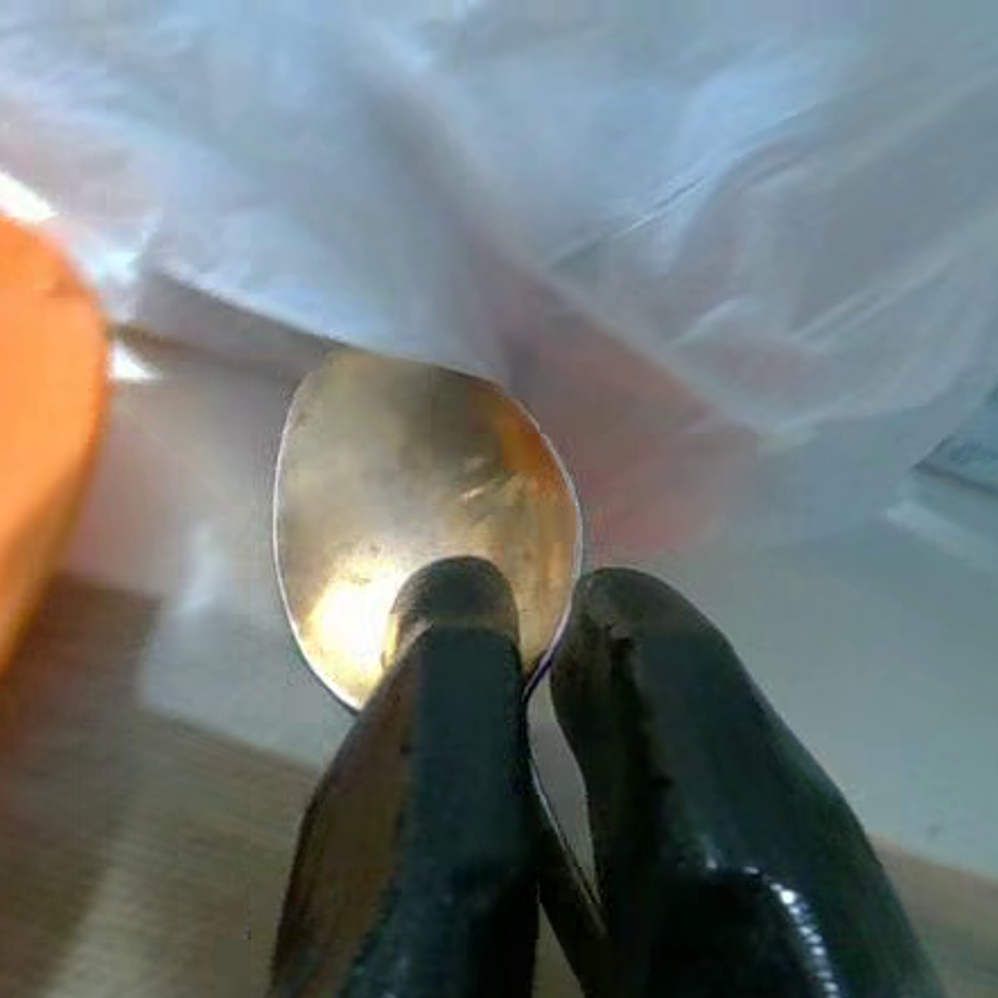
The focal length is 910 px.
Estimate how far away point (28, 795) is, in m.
0.094
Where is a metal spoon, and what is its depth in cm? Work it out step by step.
Position in the image: (425, 506)
Edges: (273, 548), (571, 481)
Size in the image = √((571 - 273)² + (548 - 481)²) = 305 px
Physical size ≈ 4.1 cm
Distance from the camera = focal length × physical size / size in the image = 910 × 4.1 / 305 = 12.2 cm
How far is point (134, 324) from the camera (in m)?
0.154
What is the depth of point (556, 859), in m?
0.084
